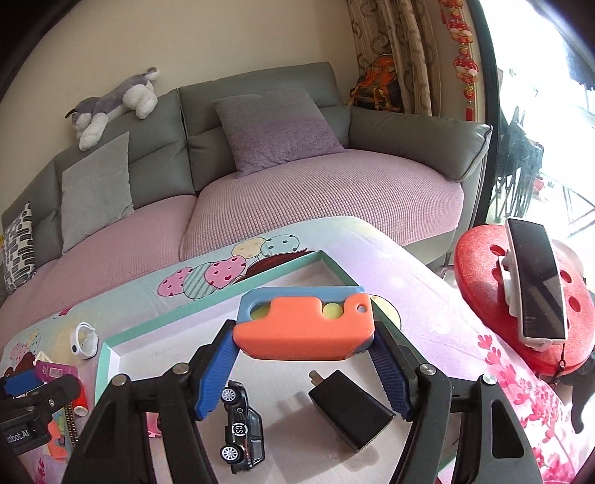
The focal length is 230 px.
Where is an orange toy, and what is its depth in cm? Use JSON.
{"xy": [296, 331], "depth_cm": 10.3}
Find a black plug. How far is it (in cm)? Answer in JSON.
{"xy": [358, 417], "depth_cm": 10.7}
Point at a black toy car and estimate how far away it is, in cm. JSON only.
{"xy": [242, 451], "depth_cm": 10.5}
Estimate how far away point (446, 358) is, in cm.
15.5
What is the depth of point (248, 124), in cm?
68.9
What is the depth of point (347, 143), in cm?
94.4
